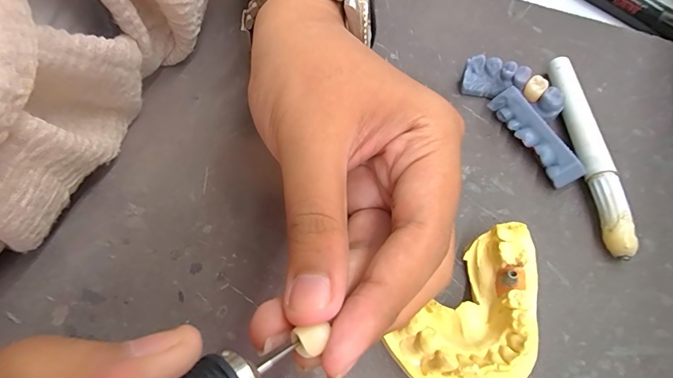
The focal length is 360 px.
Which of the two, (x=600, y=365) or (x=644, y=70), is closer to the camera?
(x=600, y=365)

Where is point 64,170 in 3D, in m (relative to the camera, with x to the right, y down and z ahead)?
(-0.108, -0.007, 0.144)

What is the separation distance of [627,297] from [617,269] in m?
0.01

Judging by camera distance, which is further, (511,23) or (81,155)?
(511,23)

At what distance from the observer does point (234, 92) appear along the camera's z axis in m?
0.20

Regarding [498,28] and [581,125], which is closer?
[581,125]

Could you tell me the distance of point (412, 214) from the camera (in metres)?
0.10

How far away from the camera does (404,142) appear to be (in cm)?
11.1

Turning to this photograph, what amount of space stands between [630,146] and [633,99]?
32mm

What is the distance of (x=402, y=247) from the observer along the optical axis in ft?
0.31

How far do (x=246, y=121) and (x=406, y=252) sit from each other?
0.424ft

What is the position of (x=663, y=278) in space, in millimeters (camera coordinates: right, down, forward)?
(134, 37, 149)

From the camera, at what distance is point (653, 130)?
182 mm

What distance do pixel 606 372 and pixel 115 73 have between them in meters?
0.23

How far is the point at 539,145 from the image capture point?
6.62 inches

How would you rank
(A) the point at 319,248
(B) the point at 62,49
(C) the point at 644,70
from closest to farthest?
(A) the point at 319,248 < (B) the point at 62,49 < (C) the point at 644,70

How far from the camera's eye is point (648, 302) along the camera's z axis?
14.4 cm

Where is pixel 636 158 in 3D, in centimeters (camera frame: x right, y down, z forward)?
(14.7, -1.5, 17.7)

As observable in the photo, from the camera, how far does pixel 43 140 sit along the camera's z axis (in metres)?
0.13

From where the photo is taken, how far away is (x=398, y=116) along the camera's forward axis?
0.369 feet

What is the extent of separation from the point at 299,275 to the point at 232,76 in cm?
15.0

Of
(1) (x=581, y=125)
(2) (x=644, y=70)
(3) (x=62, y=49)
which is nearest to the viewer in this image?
(3) (x=62, y=49)

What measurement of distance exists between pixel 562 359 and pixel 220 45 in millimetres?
232
